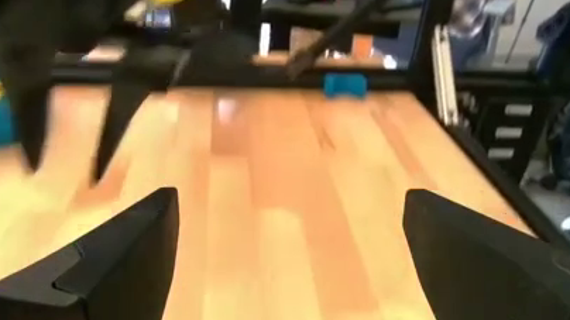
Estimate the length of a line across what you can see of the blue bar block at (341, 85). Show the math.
Physical size ~ 6.5 cm
Edges: (325, 85), (366, 85)
Size in the image = 366 - 325 = 41 px
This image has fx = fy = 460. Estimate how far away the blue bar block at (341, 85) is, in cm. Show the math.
Distance from the camera = focal length * physical size / size in the image = 460 * 6.5 / 41 = 72.9 cm
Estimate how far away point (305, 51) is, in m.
0.737
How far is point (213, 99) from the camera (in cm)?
69.7
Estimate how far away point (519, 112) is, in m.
0.761
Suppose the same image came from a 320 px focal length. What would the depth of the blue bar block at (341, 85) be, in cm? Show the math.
Distance from the camera = focal length * physical size / size in the image = 320 * 6.5 / 41 = 50.7 cm
